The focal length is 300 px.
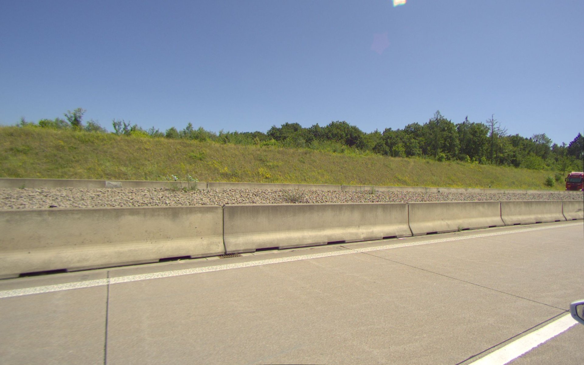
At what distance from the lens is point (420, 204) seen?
9980 mm

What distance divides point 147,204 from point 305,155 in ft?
121

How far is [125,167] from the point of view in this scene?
87.9 ft

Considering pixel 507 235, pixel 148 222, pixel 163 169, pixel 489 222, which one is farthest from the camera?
pixel 163 169

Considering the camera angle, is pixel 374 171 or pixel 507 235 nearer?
pixel 507 235

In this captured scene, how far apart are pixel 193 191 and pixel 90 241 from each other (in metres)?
3.88

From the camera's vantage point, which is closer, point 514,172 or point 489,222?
point 489,222

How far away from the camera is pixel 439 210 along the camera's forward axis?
34.6 ft

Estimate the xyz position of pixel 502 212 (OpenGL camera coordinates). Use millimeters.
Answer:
(9009, -1148, -12947)

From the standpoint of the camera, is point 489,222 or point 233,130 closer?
point 489,222

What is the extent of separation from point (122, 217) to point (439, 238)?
815cm

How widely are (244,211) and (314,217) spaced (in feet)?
6.41

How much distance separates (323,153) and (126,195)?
3882 centimetres

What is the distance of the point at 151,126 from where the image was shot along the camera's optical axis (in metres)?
55.0

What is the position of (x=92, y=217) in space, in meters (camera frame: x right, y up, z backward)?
(-3.58, -0.55, -5.30)

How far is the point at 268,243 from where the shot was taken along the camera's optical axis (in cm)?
697

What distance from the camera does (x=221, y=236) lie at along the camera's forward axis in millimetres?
6546

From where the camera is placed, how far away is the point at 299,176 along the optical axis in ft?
121

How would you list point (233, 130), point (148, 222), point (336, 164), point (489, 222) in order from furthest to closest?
1. point (233, 130)
2. point (336, 164)
3. point (489, 222)
4. point (148, 222)

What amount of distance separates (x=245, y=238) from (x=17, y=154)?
28.6 metres

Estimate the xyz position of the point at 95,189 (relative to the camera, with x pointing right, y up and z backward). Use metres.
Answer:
(-5.28, -0.12, -7.95)

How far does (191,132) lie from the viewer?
231 feet

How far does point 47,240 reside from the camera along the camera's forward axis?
493cm
